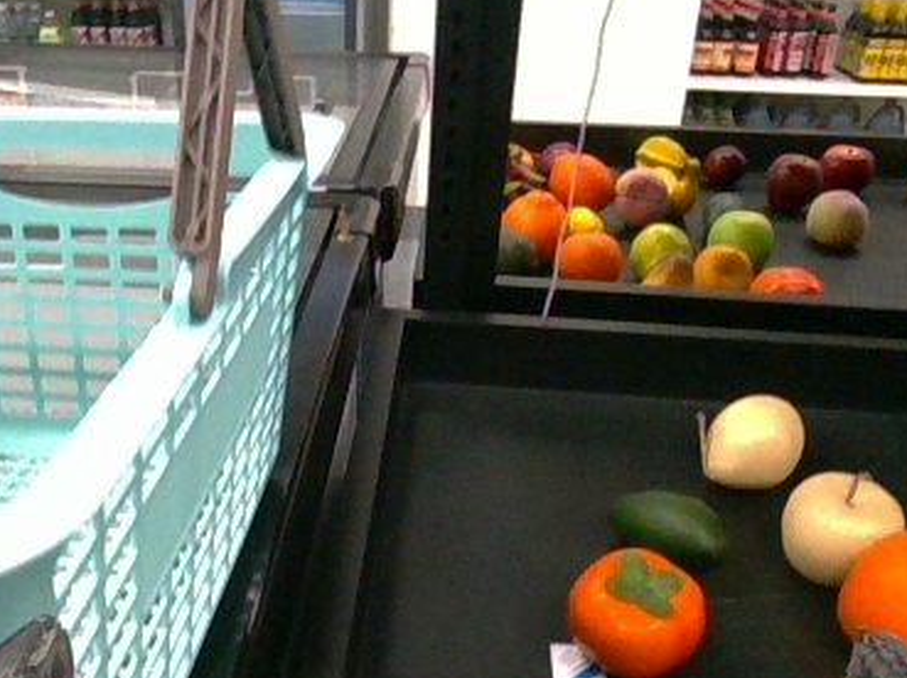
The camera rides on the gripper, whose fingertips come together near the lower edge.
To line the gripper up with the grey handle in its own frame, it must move 3 cm up.
